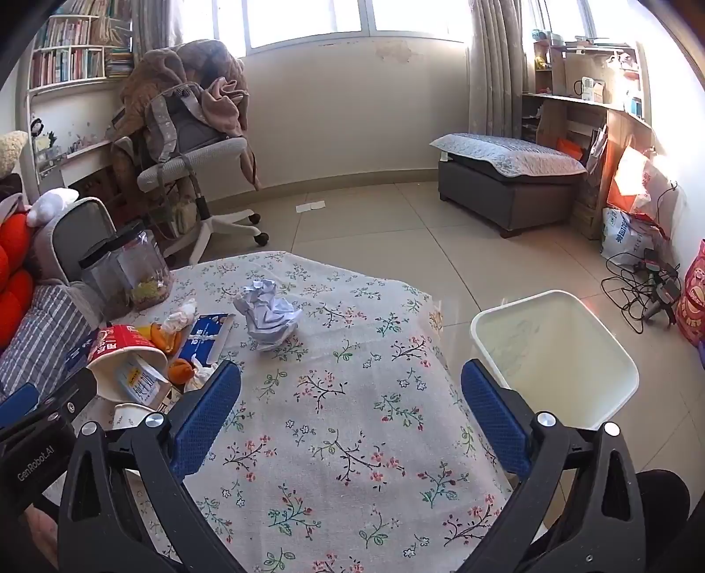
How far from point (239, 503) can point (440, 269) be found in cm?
87.7

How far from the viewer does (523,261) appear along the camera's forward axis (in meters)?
0.882

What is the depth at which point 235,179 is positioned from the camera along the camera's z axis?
1.682 metres

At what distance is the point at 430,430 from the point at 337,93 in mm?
1807

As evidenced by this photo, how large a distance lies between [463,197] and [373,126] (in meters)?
0.799

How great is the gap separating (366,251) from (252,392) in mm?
827

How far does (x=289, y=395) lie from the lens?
27.2 centimetres

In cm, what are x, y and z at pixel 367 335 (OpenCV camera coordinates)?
(1.8, 5.7, 32.6)

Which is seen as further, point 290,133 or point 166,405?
point 290,133

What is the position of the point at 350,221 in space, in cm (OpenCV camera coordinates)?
(-1.2, -32.1, 129.4)

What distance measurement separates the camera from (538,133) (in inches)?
46.85

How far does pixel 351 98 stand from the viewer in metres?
1.423

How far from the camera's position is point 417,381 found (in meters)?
0.260

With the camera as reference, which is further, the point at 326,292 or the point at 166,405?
the point at 326,292

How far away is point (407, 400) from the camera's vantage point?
24.7 cm

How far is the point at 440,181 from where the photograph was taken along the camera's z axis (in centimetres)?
135.7

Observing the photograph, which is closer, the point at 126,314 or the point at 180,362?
the point at 180,362

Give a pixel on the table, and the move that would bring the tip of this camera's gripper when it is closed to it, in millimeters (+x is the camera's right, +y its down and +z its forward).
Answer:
[353,441], offset (-1, 105, 95)
